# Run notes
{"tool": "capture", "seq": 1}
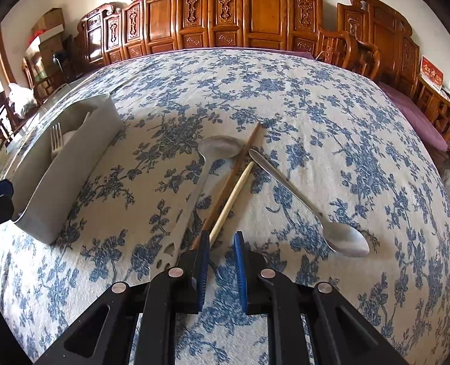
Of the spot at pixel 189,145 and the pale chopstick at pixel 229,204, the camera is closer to the pale chopstick at pixel 229,204.
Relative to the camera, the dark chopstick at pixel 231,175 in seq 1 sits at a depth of 16.9 cm.
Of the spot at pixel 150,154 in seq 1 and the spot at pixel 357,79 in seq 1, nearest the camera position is the spot at pixel 150,154 in seq 1.
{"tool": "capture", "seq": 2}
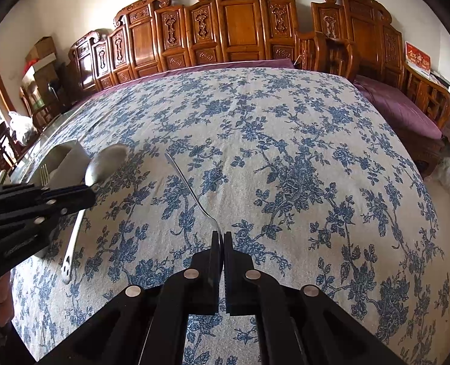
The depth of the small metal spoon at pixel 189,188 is 20.5 cm.
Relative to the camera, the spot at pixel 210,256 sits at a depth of 9.4 cm.
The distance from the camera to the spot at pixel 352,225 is 14.9 cm.
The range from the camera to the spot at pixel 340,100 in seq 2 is 31.6 cm.
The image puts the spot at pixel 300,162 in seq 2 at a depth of 21.1 cm.
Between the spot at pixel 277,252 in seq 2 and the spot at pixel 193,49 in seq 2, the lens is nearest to the spot at pixel 277,252 in seq 2.
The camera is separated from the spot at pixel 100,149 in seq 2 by 30.2 cm.
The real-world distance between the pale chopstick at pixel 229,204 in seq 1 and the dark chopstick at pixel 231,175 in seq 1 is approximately 3.2 cm.
